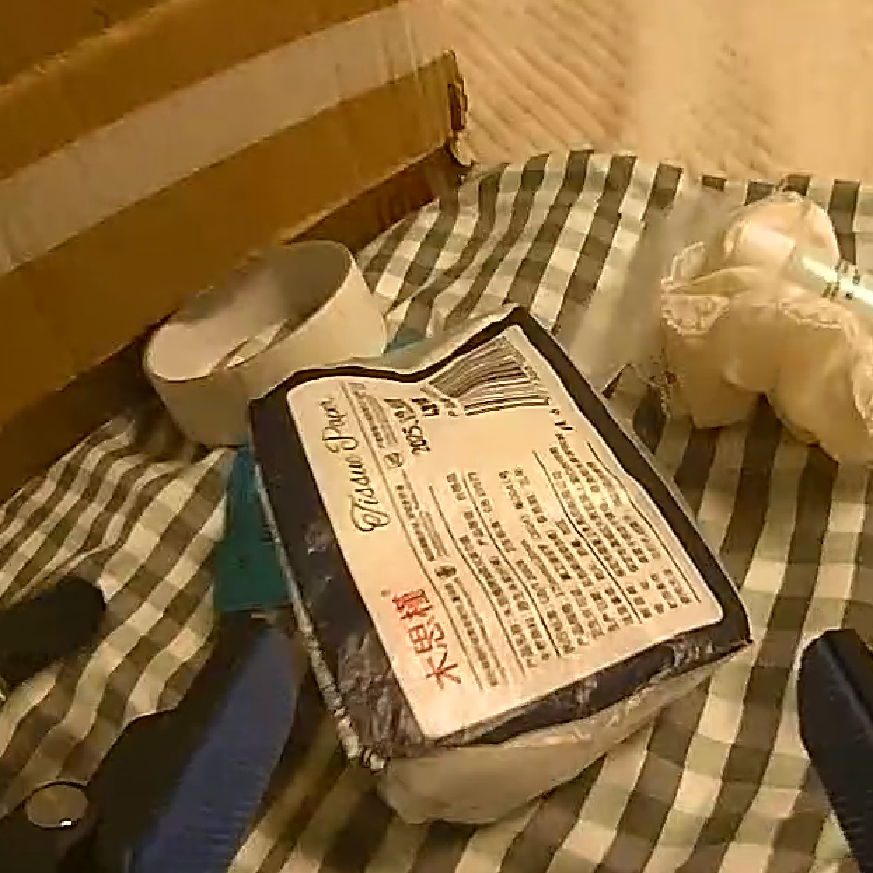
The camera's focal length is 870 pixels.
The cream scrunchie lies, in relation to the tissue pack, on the right side of it in the image.
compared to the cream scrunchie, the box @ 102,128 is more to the left in this shot.
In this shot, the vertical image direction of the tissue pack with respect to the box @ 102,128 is down.
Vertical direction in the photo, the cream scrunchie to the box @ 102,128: up.
